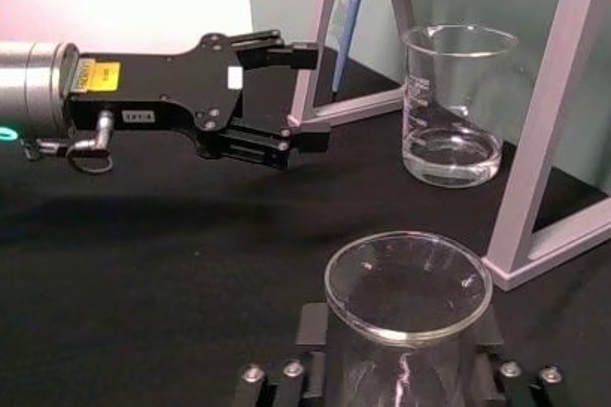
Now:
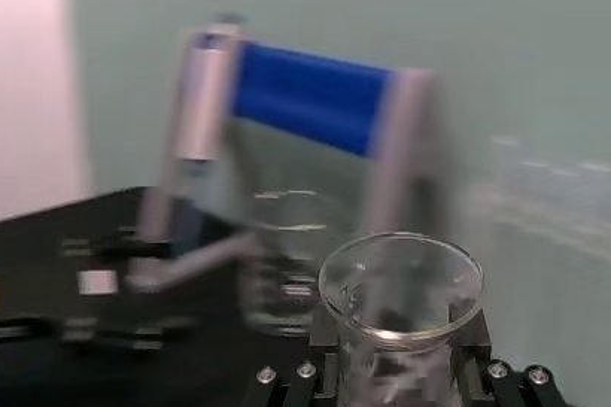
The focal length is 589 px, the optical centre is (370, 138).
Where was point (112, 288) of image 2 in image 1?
[248, 86]
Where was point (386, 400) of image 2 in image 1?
moved
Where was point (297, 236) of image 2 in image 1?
[463, 65]
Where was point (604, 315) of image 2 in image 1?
out of view
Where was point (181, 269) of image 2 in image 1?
[335, 112]
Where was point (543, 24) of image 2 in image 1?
out of view
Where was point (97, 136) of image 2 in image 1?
out of view
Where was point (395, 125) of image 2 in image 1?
out of view
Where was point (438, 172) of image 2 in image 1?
out of view
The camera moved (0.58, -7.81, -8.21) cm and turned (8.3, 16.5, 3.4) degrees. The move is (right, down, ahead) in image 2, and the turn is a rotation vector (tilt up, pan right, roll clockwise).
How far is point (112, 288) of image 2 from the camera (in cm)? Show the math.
In image 1: (248, 86)
Lens distortion: small
With the camera's turn undone = (248, 86) rotated by (-8.3, -16.5, -3.4) degrees = (54, 185)
Disparity in y = 185 - 288 = -103 px
Pixels from centre = 185 - 138 = 47 px
Depth = (focal length * move down - pixels from centre * move ahead) / disparity = (589 * (-7.81) - 47 * (-8.21)) / (-103) = (-4600.09 - (-385.87)) / (-103) = -4214.22 / (-103) = 40.9 cm
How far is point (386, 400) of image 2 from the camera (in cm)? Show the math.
In image 1: it moved, so can't triangulate
Depth by eye: about 14.2 cm
